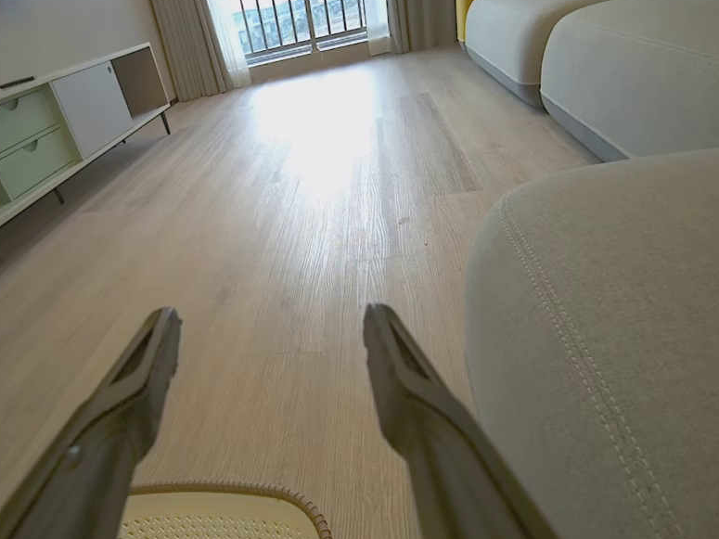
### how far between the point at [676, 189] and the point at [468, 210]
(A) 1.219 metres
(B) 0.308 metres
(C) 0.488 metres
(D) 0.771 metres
(D) 0.771 metres

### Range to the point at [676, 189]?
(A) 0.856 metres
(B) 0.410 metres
(B) 0.410 metres

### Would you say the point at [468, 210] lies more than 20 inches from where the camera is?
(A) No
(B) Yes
(B) Yes

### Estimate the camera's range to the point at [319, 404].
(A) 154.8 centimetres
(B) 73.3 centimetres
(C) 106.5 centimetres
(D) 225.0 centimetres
(B) 73.3 centimetres

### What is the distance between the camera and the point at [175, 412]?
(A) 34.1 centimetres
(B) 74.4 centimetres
(B) 74.4 centimetres

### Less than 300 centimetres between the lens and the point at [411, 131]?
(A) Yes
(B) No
(A) Yes

